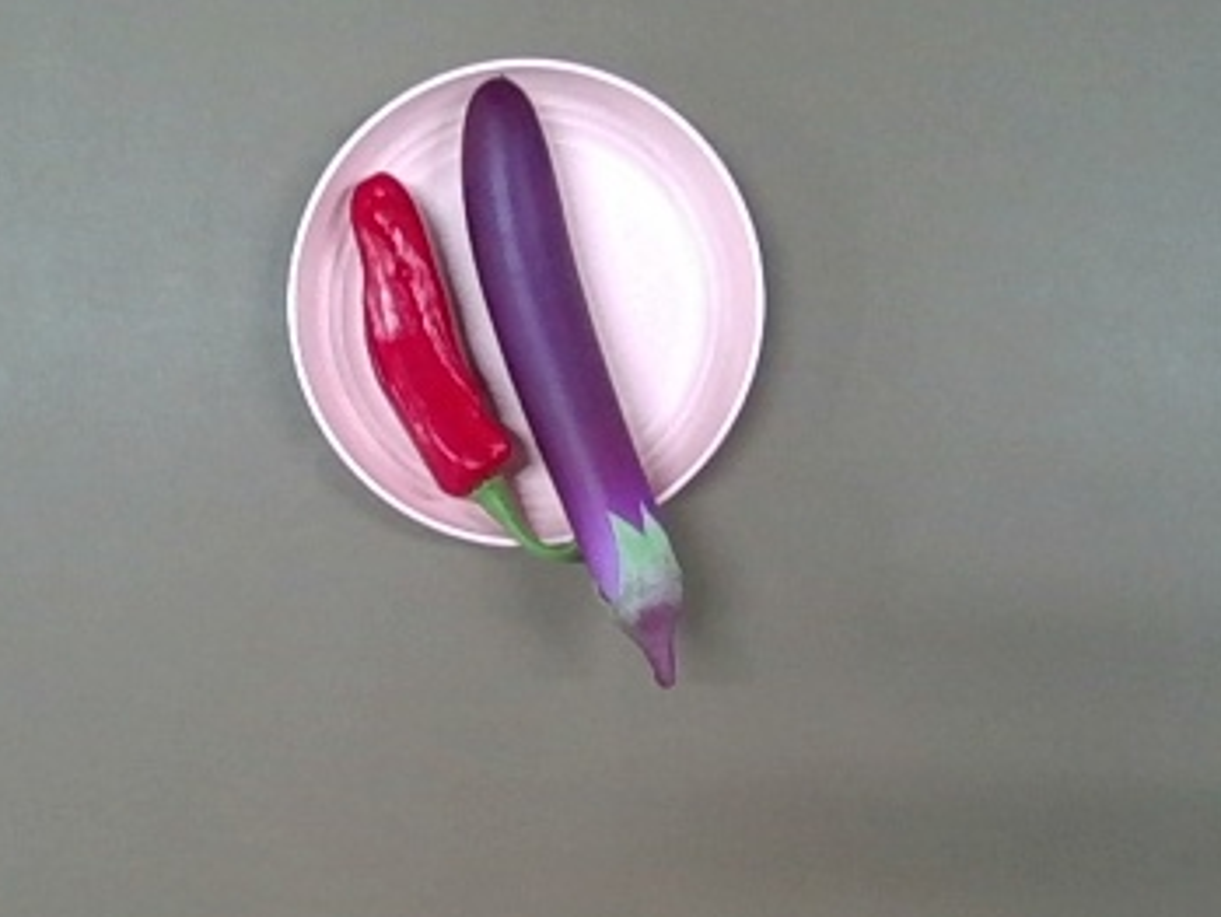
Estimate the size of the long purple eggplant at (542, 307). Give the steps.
Real span: about 24.6 cm
Endpoints: (476, 94), (658, 679)
Span in pixels = sqrt((658 - 476)^2 + (679 - 94)^2) = 613 px
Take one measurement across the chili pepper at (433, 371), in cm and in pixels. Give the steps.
Real span: about 15.1 cm
Endpoints: (351, 194), (505, 527)
Span in pixels = sqrt((505 - 351)^2 + (527 - 194)^2) = 367 px
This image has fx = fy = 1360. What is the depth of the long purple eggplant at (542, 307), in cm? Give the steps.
Distance = focal length * real span / span in pixels = 1360 * 24.6 / 613 = 54.6 cm
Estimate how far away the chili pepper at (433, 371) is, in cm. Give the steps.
Distance = focal length * real span / span in pixels = 1360 * 15.1 / 367 = 56.0 cm
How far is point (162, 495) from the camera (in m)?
0.61
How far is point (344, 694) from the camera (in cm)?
62.0
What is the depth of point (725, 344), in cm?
57.5
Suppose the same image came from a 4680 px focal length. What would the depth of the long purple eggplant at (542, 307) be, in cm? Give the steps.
Distance = focal length * real span / span in pixels = 4680 * 24.6 / 613 = 187.8 cm
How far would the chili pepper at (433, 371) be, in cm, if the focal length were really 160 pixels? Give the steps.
Distance = focal length * real span / span in pixels = 160 * 15.1 / 367 = 6.6 cm
